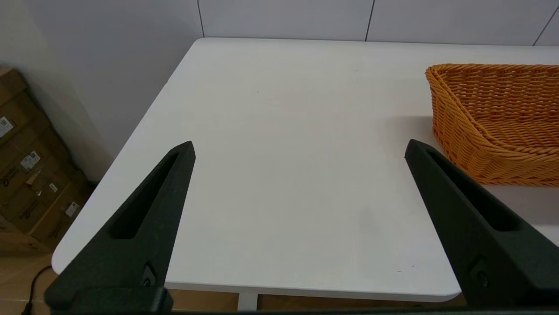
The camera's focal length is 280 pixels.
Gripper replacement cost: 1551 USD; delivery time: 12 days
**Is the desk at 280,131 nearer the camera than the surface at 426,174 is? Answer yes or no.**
no

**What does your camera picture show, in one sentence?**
It shows an open dark gripper over a mostly bare white table with a brown wicker basket on the right and cardboard boxes off to the left.

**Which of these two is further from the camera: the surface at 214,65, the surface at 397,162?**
surface at 214,65

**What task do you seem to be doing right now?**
No clear task; the gripper is open and empty

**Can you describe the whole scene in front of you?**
A white table with rounded corners stands against pale grey panels, and its top is mostly empty apart from a brown woven basket at the right edge of the view. My two dark gripper fingers reach in from the bottom left and bottom right. Brown cardboard boxes with white labels are stacked on the left, beyond the table.

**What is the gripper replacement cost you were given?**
1551 USD

